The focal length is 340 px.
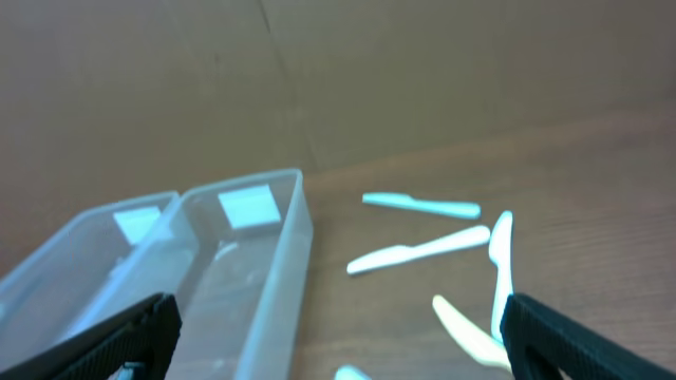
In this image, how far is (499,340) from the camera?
0.996ft

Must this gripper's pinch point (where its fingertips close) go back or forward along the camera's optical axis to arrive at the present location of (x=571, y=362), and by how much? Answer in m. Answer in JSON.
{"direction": "back", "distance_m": 0.027}

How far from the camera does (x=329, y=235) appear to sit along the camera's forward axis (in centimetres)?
49.7

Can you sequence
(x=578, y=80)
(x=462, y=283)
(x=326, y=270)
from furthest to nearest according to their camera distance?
(x=578, y=80), (x=326, y=270), (x=462, y=283)

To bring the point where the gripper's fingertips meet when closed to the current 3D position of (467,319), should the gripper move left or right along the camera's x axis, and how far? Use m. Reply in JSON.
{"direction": "right", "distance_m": 0.128}

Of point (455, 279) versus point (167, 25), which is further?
point (167, 25)

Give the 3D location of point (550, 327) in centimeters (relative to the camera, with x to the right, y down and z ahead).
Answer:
(4.7, 3.0, 7.4)

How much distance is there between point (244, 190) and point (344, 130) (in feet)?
0.74

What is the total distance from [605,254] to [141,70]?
0.71 meters

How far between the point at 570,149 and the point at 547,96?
0.12m

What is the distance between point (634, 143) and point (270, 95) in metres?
0.56

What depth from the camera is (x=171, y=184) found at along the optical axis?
2.303ft

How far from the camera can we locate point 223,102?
60.8 centimetres

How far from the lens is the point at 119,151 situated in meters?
0.67

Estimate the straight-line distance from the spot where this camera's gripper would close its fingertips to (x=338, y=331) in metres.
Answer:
0.29

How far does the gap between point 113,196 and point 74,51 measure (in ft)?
0.97

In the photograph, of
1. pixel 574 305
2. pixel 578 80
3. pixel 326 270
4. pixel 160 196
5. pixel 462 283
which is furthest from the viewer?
pixel 578 80

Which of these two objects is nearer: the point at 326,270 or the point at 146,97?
the point at 326,270

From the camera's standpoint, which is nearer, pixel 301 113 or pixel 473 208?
pixel 473 208

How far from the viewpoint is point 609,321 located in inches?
11.51

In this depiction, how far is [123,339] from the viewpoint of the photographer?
0.07m

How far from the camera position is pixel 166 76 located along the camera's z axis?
586mm

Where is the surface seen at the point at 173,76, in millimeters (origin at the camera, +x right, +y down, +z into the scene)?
(-277, -192, 585)

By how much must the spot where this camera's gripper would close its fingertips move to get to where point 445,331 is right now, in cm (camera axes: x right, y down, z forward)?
(10.5, 10.2, 23.0)

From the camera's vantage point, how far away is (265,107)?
609mm

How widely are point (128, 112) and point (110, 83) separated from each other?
54mm

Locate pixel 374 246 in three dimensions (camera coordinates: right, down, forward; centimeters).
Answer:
(5.2, 7.6, 45.1)
